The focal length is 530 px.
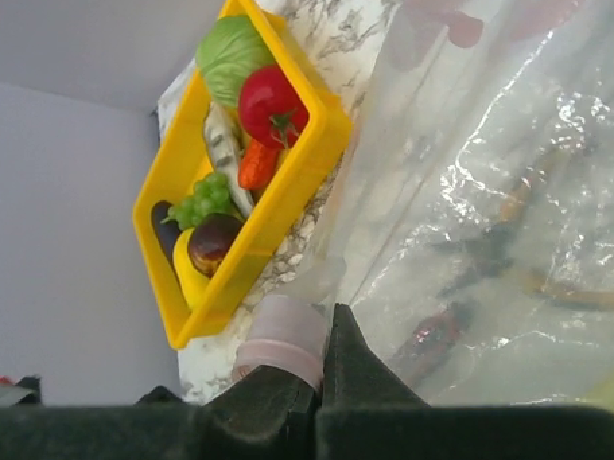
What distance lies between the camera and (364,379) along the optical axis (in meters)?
0.091

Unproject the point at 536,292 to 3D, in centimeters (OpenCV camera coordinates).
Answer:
(16.2, 4.4, 35.8)

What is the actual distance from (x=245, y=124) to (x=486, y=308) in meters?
0.300

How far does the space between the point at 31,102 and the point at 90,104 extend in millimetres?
89

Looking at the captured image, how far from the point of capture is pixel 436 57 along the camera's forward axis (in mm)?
445

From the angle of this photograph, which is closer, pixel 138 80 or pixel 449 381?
pixel 449 381

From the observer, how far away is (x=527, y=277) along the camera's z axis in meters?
0.364

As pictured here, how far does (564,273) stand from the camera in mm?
345

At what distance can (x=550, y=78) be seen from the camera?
1.197ft

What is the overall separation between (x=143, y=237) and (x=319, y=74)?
14.16 inches

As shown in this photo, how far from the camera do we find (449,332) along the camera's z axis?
0.400 m

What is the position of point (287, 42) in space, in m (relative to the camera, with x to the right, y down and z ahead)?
(-0.020, -0.206, 0.590)

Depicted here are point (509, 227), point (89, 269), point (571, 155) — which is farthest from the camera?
point (89, 269)

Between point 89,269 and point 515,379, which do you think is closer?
point 515,379

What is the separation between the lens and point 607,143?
1.092 feet

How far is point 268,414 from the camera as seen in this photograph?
0.250 ft

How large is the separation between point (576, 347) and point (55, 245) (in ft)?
2.358

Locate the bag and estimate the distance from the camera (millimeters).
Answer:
[523,179], 375 millimeters
